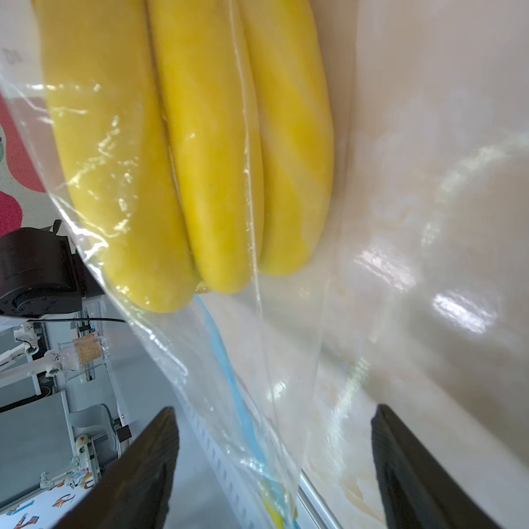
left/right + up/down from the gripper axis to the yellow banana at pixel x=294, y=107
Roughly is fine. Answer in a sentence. It needs 0.01 m to the right and 0.09 m up.
